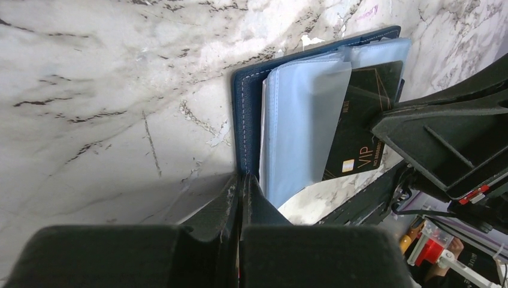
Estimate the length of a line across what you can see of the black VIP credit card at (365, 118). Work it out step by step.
Actual size ~ 8.0 cm
Edge pixels: (350, 174), (381, 64)
Size in pixels = sqrt((381 - 350)**2 + (174 - 64)**2) = 114 px
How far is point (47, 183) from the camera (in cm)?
8.7
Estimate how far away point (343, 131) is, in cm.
16.8
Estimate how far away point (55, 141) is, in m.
0.084
